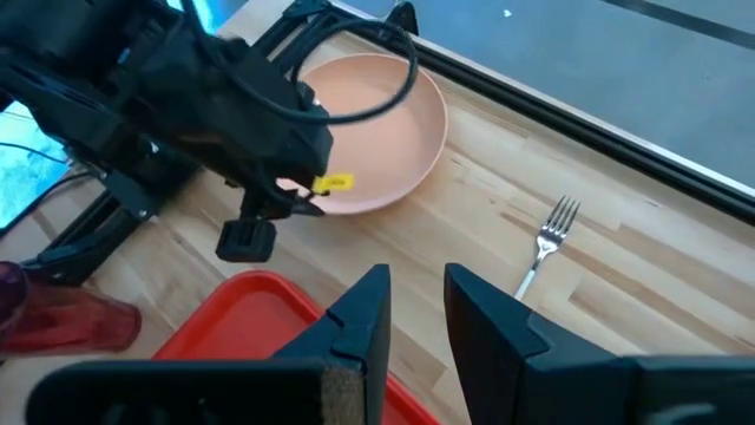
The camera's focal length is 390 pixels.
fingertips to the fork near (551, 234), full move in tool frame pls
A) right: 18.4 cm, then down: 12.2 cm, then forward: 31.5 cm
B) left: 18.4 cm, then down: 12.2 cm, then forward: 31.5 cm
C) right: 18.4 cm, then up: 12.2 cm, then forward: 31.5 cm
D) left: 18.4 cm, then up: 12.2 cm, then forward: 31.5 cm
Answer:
A) right: 18.4 cm, then down: 12.2 cm, then forward: 31.5 cm
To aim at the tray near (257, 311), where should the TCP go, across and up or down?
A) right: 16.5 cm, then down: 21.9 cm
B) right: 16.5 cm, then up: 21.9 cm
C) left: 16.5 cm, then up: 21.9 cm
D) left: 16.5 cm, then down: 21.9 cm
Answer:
D) left: 16.5 cm, then down: 21.9 cm
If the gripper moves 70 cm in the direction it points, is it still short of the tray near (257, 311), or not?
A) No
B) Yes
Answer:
A) No
